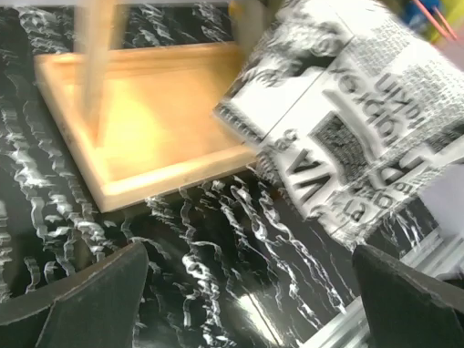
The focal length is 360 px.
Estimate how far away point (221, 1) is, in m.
0.82
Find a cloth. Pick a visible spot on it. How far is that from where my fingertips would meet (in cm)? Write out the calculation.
Where the fingertips would meet: pixel (252, 254), depth ≈ 14.9 cm
Cloth: pixel (354, 113), depth ≈ 33.5 cm
Ahead = object depth − fingertip depth = 33.5 − 14.9 = 18.6 cm
Right of the fingertips ≈ 9.3 cm
Down from the fingertips ≈ -10.9 cm
Total distance = √(ahead² + right² + down²) = √(18.6² + 9.3² + (-10.9)²) = 23.5 cm
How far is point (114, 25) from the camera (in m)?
0.35
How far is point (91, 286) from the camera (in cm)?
10.0
